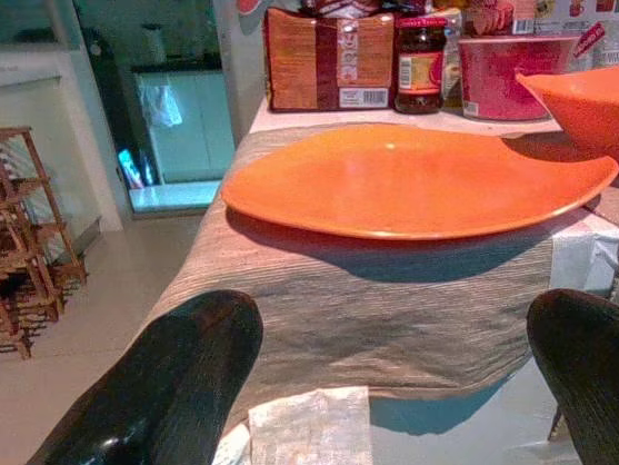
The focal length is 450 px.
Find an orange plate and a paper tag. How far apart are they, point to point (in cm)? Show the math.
Orange plate: pixel (417, 184), depth: about 29.8 cm
Paper tag: pixel (310, 435), depth: about 26.3 cm
Gap across the image: about 16.6 cm
Depth gap = 29.8 - 26.3 = 3.5 cm
Straight-line distance = sqrt(gap across the image^2 + depth gap^2) = sqrt(16.6^2 + 3.5^2) = 17.0 cm
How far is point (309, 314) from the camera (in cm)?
22.2
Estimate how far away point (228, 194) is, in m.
0.239
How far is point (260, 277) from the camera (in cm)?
20.7
